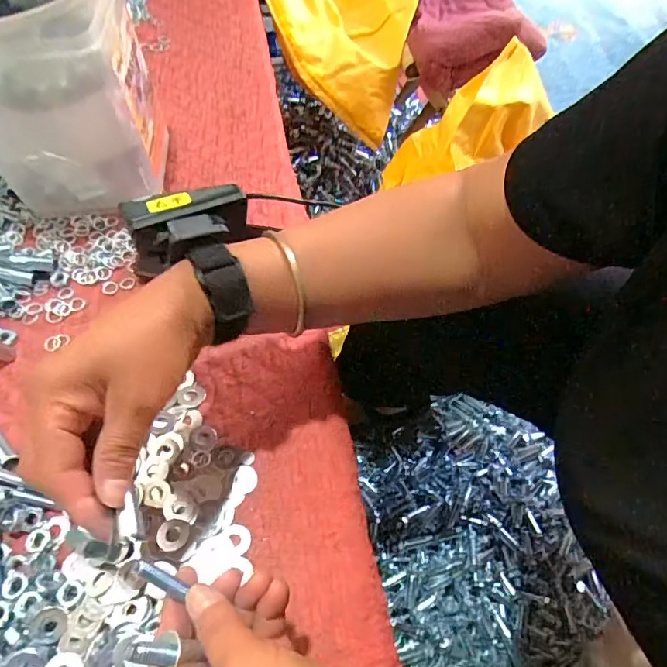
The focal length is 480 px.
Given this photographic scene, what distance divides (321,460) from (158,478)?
0.395ft

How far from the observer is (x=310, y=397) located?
399 mm

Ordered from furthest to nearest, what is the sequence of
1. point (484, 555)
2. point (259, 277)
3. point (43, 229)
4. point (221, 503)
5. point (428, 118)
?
point (428, 118) > point (484, 555) > point (43, 229) > point (221, 503) > point (259, 277)

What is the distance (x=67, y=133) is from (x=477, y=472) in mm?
678

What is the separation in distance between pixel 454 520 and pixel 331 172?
2.420ft

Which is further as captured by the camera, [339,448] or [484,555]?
[484,555]

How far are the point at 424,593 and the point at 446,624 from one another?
0.145ft

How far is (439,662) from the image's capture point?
57.4 cm

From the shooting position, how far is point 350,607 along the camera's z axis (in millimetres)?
313

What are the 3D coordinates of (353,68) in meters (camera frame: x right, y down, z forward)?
(0.036, -0.447, 0.847)

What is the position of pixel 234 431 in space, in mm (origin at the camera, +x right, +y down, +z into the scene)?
(-78, 79, 382)

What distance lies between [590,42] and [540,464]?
1372 mm

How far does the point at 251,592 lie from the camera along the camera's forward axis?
24.8cm

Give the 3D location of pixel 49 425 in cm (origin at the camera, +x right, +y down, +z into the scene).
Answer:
(-13.6, 4.5, 23.4)

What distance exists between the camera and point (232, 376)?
0.41 meters

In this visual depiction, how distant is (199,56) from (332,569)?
0.64 meters

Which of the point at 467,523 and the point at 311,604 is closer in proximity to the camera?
the point at 311,604

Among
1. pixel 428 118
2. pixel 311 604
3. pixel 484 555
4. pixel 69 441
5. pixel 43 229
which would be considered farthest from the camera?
pixel 428 118

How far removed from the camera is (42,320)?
44.5 cm

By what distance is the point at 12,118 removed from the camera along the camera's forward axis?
43.5 centimetres

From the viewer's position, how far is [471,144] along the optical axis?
0.75 m

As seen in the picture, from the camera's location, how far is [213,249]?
0.28m

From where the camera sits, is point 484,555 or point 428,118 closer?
point 484,555
